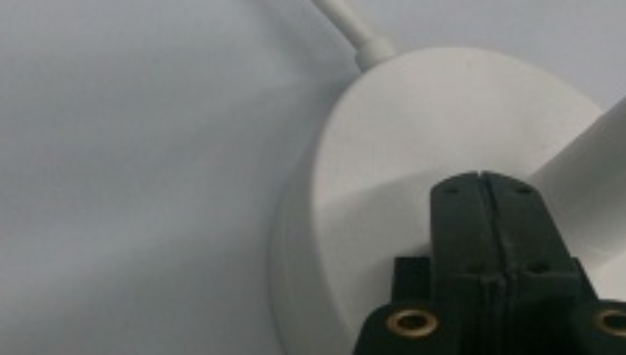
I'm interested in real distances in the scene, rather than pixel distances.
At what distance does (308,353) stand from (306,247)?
2.1 centimetres

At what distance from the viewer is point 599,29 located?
0.223 meters

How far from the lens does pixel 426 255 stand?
0.345ft

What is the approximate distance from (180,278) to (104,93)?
4.5 cm

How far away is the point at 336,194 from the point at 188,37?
6.7 cm

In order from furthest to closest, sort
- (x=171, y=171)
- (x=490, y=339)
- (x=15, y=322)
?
(x=171, y=171), (x=15, y=322), (x=490, y=339)

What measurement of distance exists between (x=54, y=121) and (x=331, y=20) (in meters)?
0.067

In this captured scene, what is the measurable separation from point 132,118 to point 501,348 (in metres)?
0.097

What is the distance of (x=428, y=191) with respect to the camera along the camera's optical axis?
11.6cm

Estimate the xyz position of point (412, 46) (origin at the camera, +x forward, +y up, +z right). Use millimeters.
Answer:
(183, 40, 30)

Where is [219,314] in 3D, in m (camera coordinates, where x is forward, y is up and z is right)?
(0.124, -0.027, -0.018)

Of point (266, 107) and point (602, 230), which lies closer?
point (602, 230)

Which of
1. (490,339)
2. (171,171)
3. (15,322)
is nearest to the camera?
(490,339)

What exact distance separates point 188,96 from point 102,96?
0.018 metres

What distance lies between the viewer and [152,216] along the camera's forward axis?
130mm

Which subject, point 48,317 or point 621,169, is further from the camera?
point 48,317

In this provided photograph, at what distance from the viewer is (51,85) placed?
13.8cm

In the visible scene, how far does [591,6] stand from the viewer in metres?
0.229

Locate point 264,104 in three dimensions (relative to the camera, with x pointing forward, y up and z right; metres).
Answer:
(0.153, 0.018, -0.011)

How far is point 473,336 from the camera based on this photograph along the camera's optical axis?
0.073 metres

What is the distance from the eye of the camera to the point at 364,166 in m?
0.115

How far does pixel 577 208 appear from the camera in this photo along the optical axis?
87mm

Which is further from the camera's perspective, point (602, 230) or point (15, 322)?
point (15, 322)
